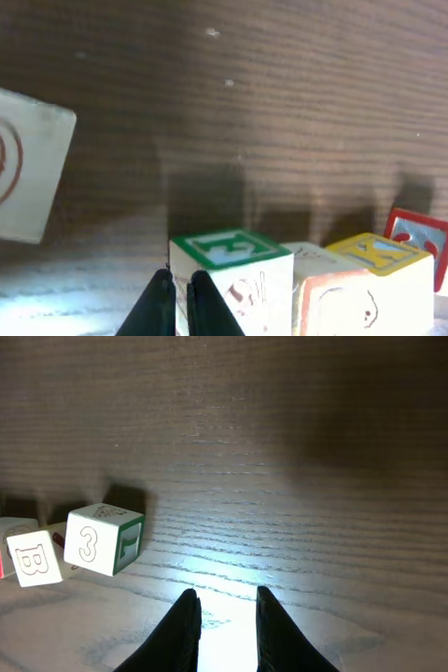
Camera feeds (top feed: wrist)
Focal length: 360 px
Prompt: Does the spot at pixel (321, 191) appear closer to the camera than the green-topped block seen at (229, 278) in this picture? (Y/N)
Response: N.

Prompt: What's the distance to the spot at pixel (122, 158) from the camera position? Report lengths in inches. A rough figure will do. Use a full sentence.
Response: From where the picture was taken, the spot at pixel (122, 158) is about 4 in away.

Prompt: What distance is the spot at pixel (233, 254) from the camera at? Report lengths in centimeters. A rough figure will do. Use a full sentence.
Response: The spot at pixel (233, 254) lies at roughly 11 cm from the camera.

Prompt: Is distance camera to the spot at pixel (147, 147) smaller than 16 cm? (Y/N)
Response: Y.

